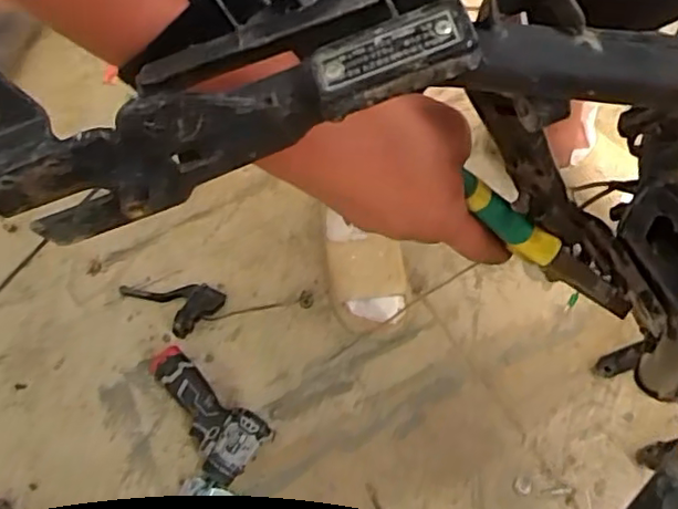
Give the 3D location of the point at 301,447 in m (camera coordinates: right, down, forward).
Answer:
(-0.054, 0.277, 0.981)

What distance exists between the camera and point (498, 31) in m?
0.25

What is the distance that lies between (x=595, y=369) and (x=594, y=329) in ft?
0.20

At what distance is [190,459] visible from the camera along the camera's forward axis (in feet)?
3.21

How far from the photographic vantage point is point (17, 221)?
3.529ft

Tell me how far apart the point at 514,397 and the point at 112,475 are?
1.937 feet

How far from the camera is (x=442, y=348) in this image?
1.03m

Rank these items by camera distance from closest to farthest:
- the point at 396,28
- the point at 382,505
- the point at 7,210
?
the point at 396,28 → the point at 7,210 → the point at 382,505

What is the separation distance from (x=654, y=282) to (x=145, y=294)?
0.82 metres

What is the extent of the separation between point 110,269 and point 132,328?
10.9 cm

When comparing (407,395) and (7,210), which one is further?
(407,395)

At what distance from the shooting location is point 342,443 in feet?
3.23

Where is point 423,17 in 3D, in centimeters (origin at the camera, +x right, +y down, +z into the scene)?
(3.0, -8.6, 24.7)

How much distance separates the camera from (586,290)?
0.41 metres

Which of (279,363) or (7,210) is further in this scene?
(279,363)

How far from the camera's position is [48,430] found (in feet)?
3.24

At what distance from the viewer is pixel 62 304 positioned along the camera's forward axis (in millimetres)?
1043

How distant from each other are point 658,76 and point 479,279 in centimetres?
84.8

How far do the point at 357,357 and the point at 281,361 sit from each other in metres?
0.11

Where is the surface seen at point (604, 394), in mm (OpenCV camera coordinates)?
(390, 206, 1004)

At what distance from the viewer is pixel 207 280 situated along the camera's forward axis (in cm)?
105.5

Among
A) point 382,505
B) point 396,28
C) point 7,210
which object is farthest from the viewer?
point 382,505
